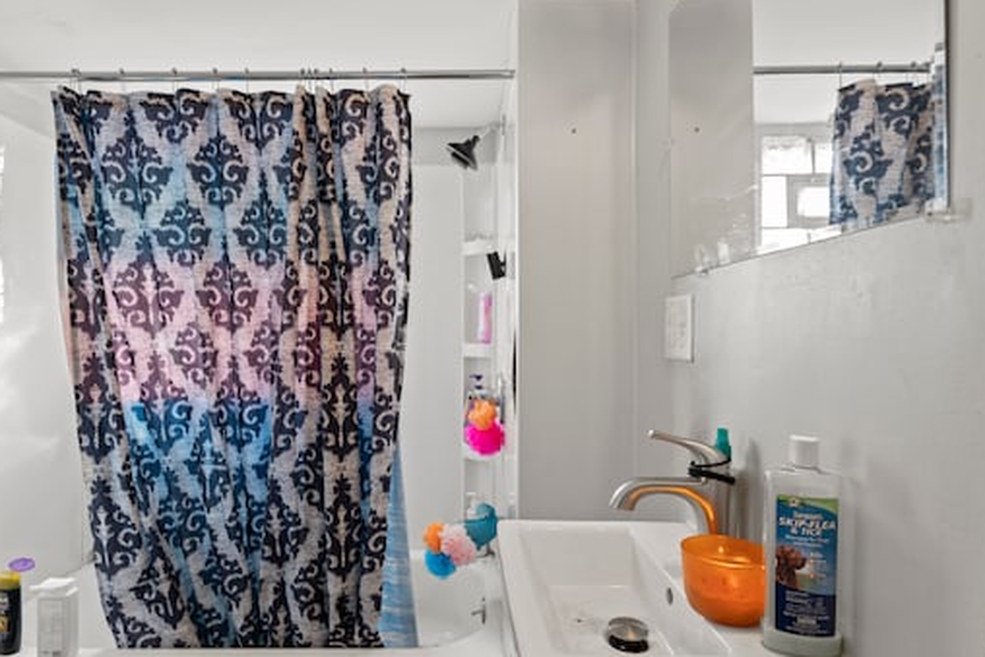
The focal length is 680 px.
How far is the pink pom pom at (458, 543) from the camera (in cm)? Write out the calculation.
Opposite edges: (459, 524), (459, 566)
Real size ~ 12.3 cm
Apparent size = 566 - 524 = 42 px
Depth = focal length * real size / apparent size = 680 * 12.3 / 42 = 199.1 cm
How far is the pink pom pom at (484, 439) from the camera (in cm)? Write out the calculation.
Opposite edges: (463, 439), (505, 439)
Real size ~ 14.3 cm
Apparent size = 505 - 463 = 42 px
Depth = focal length * real size / apparent size = 680 * 14.3 / 42 = 231.5 cm
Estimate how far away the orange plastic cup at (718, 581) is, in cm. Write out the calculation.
Opposite edges: (722, 534), (723, 626)
Real size ~ 12.1 cm
Apparent size = sqrt((723 - 722)**2 + (626 - 534)**2) = 92 px
Depth = focal length * real size / apparent size = 680 * 12.1 / 92 = 89.4 cm
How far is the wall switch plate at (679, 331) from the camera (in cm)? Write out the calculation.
Opposite edges: (679, 294), (679, 361)
Real size ~ 13.9 cm
Apparent size = 361 - 294 = 67 px
Depth = focal length * real size / apparent size = 680 * 13.9 / 67 = 141.1 cm
